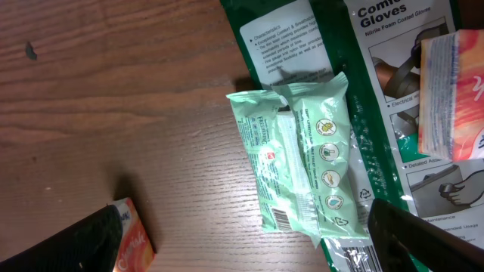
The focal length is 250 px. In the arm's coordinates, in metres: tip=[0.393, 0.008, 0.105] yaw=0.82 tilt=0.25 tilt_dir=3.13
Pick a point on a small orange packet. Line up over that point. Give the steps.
Small orange packet: pixel (130, 243)
Where the gripper would land: (261, 154)
Offset right in the image ≈ -0.119 m
Offset up in the image ≈ -0.098 m
Image right, in the arm's axes = (cos(yaw), sin(yaw)) = (cos(0.82), sin(0.82)) = (0.682, 0.731)
Image up, in the arm's axes = (-sin(yaw), cos(yaw)) = (-0.731, 0.682)
Move = offset right · image right + offset up · image up = -0.119 · (0.682, 0.731) + (-0.098) · (-0.731, 0.682) = (-0.010, -0.154) m
Goal = tip + move = (0.393, 0.008) + (-0.010, -0.154) = (0.383, -0.146) m
Distance to move = √((-0.010)² + (-0.154)²) = 0.154 m
Lined up already (within 0.02 m)? 0.154 ≥ 0.02, so no
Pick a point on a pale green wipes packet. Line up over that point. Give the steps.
Pale green wipes packet: pixel (300, 160)
Where the gripper would land: (261, 154)
Offset right in the image ≈ 0.028 m
Offset up in the image ≈ -0.002 m
Image right, in the arm's axes = (cos(yaw), sin(yaw)) = (cos(0.82), sin(0.82)) = (0.682, 0.731)
Image up, in the arm's axes = (-sin(yaw), cos(yaw)) = (-0.731, 0.682)
Move = offset right · image right + offset up · image up = 0.028 · (0.682, 0.731) + (-0.002) · (-0.731, 0.682) = (0.021, 0.019) m
Goal = tip + move = (0.393, 0.008) + (0.021, 0.019) = (0.414, 0.027) m
Distance to move = √(0.021² + 0.019²) = 0.028 m
Lined up already (within 0.02 m)? 0.028 ≥ 0.02, so no
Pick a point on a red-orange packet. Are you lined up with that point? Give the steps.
Red-orange packet: pixel (451, 96)
Where the gripper would land: (261, 154)
Offset right in the image ≈ 0.108 m
Offset up in the image ≈ 0.046 m
Image right, in the arm's axes = (cos(yaw), sin(yaw)) = (cos(0.82), sin(0.82)) = (0.682, 0.731)
Image up, in the arm's axes = (-sin(yaw), cos(yaw)) = (-0.731, 0.682)
Move = offset right · image right + offset up · image up = 0.108 · (0.682, 0.731) + 0.046 · (-0.731, 0.682) = (0.040, 0.110) m
Goal = tip + move = (0.393, 0.008) + (0.040, 0.110) = (0.433, 0.118) m
Distance to move = √(0.040² + 0.110²) = 0.117 m
Lined up (within 0.02 m)? 0.117 ≥ 0.02, so no
